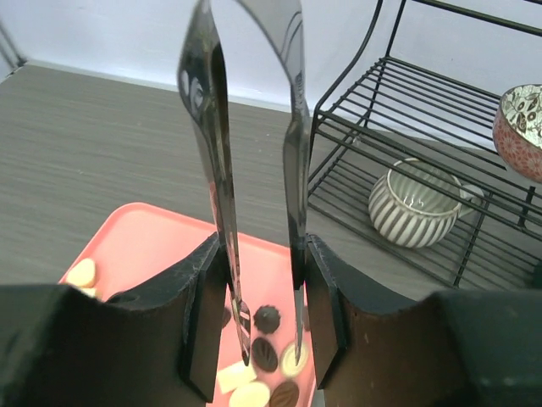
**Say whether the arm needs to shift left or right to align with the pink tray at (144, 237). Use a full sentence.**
Horizontally, the pink tray is offset from the gripper to the left.

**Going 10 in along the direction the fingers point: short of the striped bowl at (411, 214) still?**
No

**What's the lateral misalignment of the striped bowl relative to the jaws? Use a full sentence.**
The sideways correction needed to align the end effector with the striped bowl is 6.0 in to the right.

